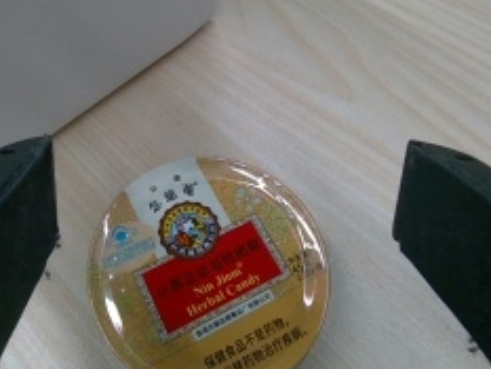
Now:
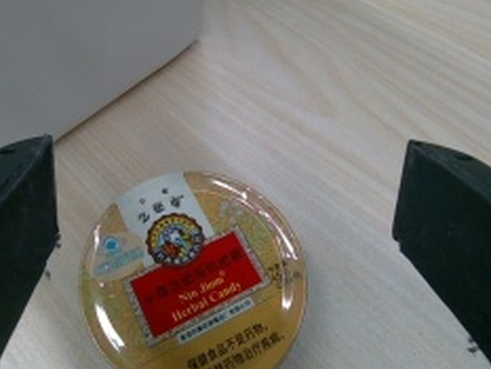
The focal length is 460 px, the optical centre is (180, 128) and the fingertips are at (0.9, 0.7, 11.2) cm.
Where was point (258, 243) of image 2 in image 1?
[277, 232]
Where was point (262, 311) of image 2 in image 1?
[282, 304]
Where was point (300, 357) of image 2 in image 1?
[321, 352]
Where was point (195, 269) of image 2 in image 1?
[211, 260]
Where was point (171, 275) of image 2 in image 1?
[185, 267]
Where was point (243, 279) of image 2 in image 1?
[262, 271]
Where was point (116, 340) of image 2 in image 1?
[128, 336]
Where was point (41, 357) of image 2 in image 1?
[49, 352]
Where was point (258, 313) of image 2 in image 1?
[278, 307]
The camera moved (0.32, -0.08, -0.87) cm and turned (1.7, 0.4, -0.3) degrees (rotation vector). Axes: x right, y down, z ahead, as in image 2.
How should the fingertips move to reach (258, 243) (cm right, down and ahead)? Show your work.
Match in image 1: (277, 232)
Lens distortion: small
With the camera's turn undone = (277, 232) rotated by (-1.7, -0.4, 0.3) degrees = (274, 247)
Shift in x = 274 - 258 = 16 px
Pixels from centre = 274 - 180 = 94 px
Depth = (focal length * move right - pixels from centre * move ahead) / shift = (460 * 0.32 - 94 * (-0.87)) / 16 = (147.2 - (-81.78)) / 16 = 228.98 / 16 = 14.3 cm
Right of the camera = (x - centre x) * depth / focal length = (258 - 180) * 14.3 / 460 = 2.4 cm
Down from the camera = (y - centre y) * depth / focal length = (243 - 128) * 14.3 / 460 = 3.6 cm
Offset = (right, down, depth) - fingertips = (2.4, 3.6, 14.3) - (0.9, 0.7, 11.2) = (1.5, 2.9, 3.1) cm
Between the fingers? no
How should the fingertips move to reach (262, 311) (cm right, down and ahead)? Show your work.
Match in image 1: (282, 304)
Lens distortion: small
With the camera's turn undone = (282, 304) rotated by (-1.7, -0.4, 0.3) degrees = (279, 320)
Shift in x = 279 - 262 = 17 px
Pixels from centre = 279 - 180 = 99 px
Depth = (focal length * move right - pixels from centre * move ahead) / shift = (460 * 0.32 - 99 * (-0.87)) / 17 = (147.2 - (-86.13)) / 17 = 233.33 / 17 = 13.7 cm
Right of the camera = (x - centre x) * depth / focal length = (262 - 180) * 13.7 / 460 = 2.4 cm
Down from the camera = (y - centre y) * depth / focal length = (311 - 128) * 13.7 / 460 = 5.5 cm
Offset = (right, down, depth) - fingertips = (2.4, 5.5, 13.7) - (0.9, 0.7, 11.2) = (1.5, 4.8, 2.5) cm
Between the fingers? no
